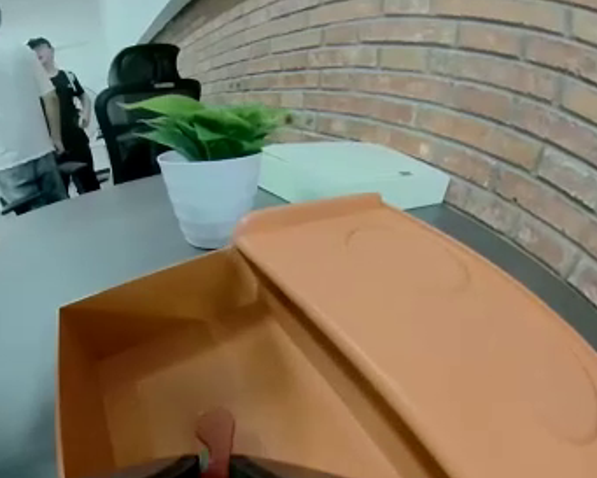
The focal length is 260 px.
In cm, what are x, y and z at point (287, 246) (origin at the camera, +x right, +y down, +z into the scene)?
(-0.6, 0.4, 16.9)

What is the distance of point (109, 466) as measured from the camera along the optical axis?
0.074 meters

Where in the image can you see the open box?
(158, 372)

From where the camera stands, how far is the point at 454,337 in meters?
0.119

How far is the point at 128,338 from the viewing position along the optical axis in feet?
0.490

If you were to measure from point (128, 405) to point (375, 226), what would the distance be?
213mm

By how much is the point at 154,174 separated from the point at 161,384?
121.6 cm

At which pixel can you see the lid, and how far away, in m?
(452, 342), 0.117 m

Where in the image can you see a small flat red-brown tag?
(212, 477)

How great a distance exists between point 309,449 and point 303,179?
349 millimetres

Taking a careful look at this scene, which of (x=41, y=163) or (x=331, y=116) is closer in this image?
(x=331, y=116)

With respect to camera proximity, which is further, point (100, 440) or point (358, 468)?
point (358, 468)

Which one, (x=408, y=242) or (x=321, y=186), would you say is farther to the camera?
(x=321, y=186)

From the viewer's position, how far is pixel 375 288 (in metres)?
0.143

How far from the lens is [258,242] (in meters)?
0.168

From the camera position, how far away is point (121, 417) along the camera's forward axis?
0.107 metres

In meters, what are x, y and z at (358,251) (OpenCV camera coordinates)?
(0.037, 0.007, 0.173)

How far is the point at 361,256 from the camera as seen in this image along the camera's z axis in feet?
0.553

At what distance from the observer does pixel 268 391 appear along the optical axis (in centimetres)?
14.6

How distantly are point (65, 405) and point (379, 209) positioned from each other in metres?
0.256
